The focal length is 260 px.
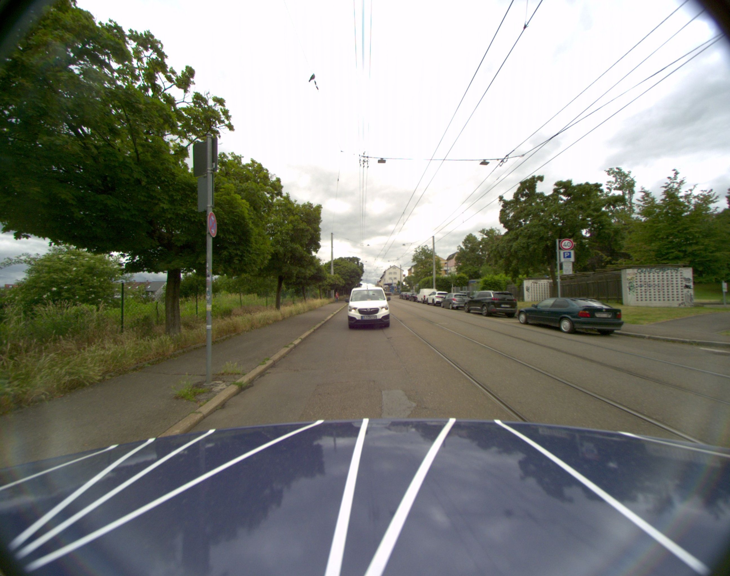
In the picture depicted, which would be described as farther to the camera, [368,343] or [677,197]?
[677,197]

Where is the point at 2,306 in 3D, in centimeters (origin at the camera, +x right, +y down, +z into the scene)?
(-910, 38, 641)

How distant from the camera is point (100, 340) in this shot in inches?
218

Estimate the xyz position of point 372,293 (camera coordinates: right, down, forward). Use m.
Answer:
(0.30, 0.14, 13.07)

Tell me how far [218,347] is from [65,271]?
13768mm

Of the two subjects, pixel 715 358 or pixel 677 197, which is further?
pixel 677 197

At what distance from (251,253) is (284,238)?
4572 mm

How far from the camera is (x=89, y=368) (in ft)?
13.6

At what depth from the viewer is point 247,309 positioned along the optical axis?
1235 centimetres

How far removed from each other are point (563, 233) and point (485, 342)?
11839 mm

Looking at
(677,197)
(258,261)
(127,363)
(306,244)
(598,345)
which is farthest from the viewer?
(677,197)

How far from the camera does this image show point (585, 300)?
21082mm

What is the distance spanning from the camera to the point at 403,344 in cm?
872

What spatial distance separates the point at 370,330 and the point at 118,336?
25.5ft

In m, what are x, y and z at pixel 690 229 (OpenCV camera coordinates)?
(26.54, -5.01, 20.97)

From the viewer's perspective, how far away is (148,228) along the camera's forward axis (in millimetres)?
5764

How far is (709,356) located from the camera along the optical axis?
7423mm

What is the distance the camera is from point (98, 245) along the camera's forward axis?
511cm

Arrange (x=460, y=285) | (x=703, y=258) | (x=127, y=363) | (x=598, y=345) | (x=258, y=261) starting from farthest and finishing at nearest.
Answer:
(x=460, y=285), (x=703, y=258), (x=598, y=345), (x=258, y=261), (x=127, y=363)

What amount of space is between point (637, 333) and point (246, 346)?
14759mm

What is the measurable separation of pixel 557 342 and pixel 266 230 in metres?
12.4

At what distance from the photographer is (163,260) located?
632cm
